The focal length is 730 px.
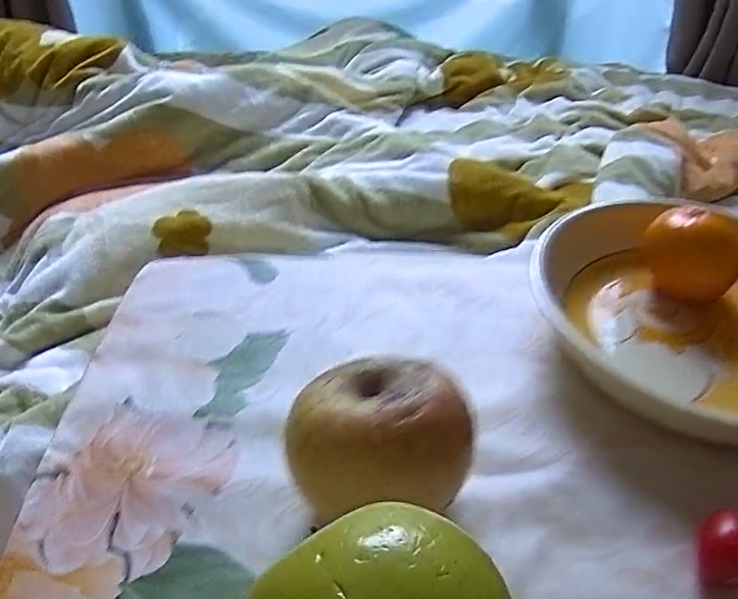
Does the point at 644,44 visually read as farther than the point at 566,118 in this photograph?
Yes

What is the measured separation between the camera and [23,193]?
87.3 centimetres

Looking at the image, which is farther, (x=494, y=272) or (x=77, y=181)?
(x=77, y=181)

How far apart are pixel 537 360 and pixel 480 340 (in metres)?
0.032

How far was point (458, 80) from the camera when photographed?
1177 mm

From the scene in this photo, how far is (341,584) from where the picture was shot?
0.359 ft

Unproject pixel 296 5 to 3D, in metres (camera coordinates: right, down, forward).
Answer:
(-0.156, -0.653, 1.513)

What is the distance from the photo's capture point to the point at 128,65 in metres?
0.991

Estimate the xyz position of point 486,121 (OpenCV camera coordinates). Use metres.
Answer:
(0.172, -0.272, 1.070)

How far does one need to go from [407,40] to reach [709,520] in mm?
1189

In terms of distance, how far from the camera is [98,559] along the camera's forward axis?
0.893 ft

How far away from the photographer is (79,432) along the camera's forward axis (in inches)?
12.84

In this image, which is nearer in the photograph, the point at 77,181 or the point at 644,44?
the point at 77,181

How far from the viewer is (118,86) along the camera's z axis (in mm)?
947

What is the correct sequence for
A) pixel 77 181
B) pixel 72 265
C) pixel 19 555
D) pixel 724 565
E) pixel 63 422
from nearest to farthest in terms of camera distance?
pixel 724 565 < pixel 19 555 < pixel 63 422 < pixel 72 265 < pixel 77 181

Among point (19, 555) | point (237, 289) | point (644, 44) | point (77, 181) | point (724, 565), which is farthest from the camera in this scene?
point (644, 44)

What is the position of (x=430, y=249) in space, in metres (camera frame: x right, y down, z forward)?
(0.067, -0.055, 0.798)

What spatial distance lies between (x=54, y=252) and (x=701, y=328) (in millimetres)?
677

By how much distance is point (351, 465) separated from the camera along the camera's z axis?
0.246 m

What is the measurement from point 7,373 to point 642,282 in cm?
58.6

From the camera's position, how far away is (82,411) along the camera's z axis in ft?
1.103

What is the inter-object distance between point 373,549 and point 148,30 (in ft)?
5.441

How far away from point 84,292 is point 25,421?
0.593 ft
